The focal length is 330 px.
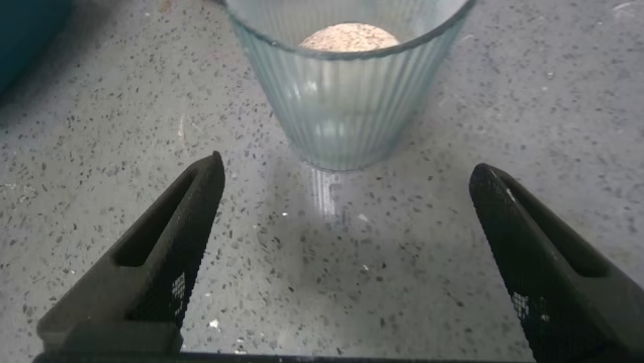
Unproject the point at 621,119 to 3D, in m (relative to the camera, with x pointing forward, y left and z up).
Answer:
(0.195, -0.178, 0.037)

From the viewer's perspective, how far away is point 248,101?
8.16 inches

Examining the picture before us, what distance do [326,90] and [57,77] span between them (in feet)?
0.71

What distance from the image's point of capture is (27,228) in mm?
184

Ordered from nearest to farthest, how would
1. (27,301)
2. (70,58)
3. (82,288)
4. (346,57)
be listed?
(82,288) → (346,57) → (27,301) → (70,58)

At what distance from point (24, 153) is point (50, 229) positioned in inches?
2.20

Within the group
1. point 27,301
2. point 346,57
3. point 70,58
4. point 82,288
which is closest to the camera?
point 82,288

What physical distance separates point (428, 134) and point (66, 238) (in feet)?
0.71

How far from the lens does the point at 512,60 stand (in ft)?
0.69

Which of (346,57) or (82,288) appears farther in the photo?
(346,57)

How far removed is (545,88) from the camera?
0.20 meters

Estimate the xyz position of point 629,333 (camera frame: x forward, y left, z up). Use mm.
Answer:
(62, -58, -29)

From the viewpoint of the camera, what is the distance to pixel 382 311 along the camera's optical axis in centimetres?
16.5

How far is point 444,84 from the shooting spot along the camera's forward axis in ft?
0.68

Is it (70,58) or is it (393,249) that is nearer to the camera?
(393,249)

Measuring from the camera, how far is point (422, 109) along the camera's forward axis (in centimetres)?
20.2

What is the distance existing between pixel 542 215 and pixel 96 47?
0.28m

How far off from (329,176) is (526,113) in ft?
0.41

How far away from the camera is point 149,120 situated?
20.5 centimetres

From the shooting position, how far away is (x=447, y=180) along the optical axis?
0.19m

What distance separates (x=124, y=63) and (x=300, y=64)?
0.608 ft

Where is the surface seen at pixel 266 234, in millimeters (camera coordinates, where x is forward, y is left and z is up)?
(180, 30, -29)
